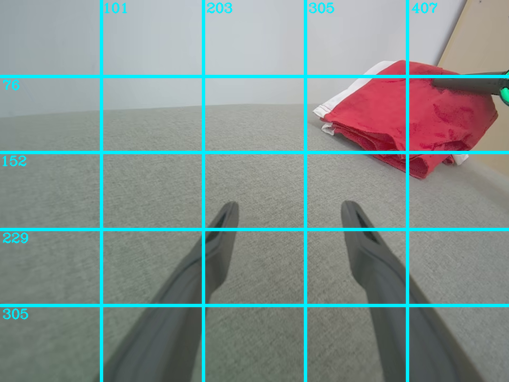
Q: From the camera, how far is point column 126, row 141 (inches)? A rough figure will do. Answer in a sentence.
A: From the look of it, point column 126, row 141 is 9 inches from the camera.
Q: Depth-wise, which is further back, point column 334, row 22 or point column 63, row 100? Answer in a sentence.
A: Between point column 334, row 22 and point column 63, row 100, the one lying at greater depth is point column 334, row 22.
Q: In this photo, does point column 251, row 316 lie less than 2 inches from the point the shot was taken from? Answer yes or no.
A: no
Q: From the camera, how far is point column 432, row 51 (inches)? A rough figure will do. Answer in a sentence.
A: The distance between the camera and point column 432, row 51 comes out to 37 inches.
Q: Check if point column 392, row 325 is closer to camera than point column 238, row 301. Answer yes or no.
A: yes
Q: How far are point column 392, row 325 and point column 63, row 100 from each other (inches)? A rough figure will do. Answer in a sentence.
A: A string stretched from point column 392, row 325 to point column 63, row 100 would measure 22 inches.
